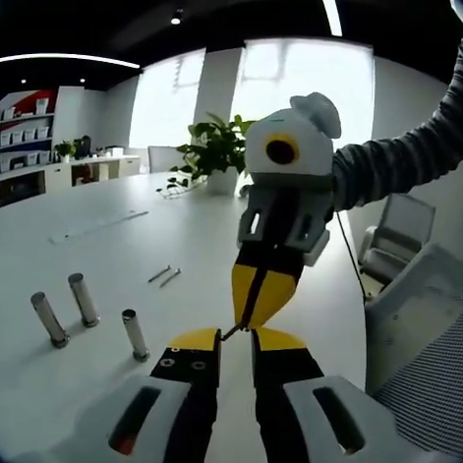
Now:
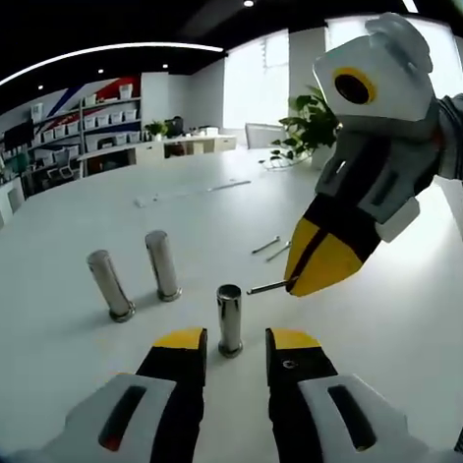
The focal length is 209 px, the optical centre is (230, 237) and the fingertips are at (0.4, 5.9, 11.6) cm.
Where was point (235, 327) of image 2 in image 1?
[139, 339]
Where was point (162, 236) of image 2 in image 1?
[80, 278]
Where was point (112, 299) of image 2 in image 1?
[52, 329]
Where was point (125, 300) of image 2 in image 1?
[61, 329]
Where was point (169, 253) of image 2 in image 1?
[87, 290]
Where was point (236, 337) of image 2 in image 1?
[142, 346]
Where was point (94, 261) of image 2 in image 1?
[36, 302]
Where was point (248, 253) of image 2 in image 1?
[146, 281]
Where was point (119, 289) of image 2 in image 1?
[55, 321]
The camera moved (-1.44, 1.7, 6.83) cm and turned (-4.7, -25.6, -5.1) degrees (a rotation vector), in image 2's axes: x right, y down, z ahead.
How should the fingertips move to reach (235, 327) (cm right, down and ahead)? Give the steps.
In image 1: (139, 339)
Lens distortion: too large to triangulate
Estimated depth ≈ 12.3 cm
Right of the camera ≈ 0.3 cm
Down from the camera ≈ 5.7 cm
From the fingertips = (right, down, depth) - fingertips = (0.3, 5.7, 12.3) - (0.4, 5.9, 11.6) = (-0.1, -0.2, 0.7) cm
Between the fingers? maybe
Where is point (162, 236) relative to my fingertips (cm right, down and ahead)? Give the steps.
In image 1: (80, 278)
Lens distortion: too large to triangulate
Estimated depth ≈ 16.2 cm
Right of the camera ≈ -5.5 cm
Down from the camera ≈ -0.1 cm
From the fingertips = (right, down, depth) - fingertips = (-5.5, -0.1, 16.2) - (0.4, 5.9, 11.6) = (-5.9, -6.0, 4.6) cm
Between the fingers? no
